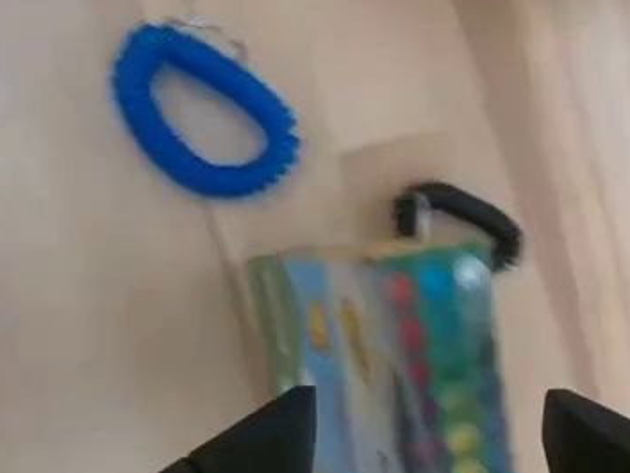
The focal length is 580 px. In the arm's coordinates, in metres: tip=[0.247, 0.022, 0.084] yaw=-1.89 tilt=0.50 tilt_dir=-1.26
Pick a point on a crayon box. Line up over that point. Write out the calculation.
Crayon box: at (400, 406)
Where the gripper would land: (440, 411)
Error right in the picture ≈ -0.009 m
Error up in the picture ≈ 0.001 m
Picture right, in the arm's axes = (cos(yaw), sin(yaw)) = (cos(-1.89), sin(-1.89)) = (-0.314, -0.949)
Picture up, in the arm's axes = (-sin(yaw), cos(yaw)) = (0.949, -0.314)
Move = error right · picture right + error up · picture up = -0.009 · (-0.314, -0.949) + 0.001 · (0.949, -0.314) = (0.004, 0.008) m
Goal = tip + move = (0.247, 0.022) + (0.004, 0.008) = (0.251, 0.030) m
Distance to move = √(0.004² + 0.008²) = 0.009 m
Lined up before the move (within 0.02 m)? 0.009 < 0.02, so yes
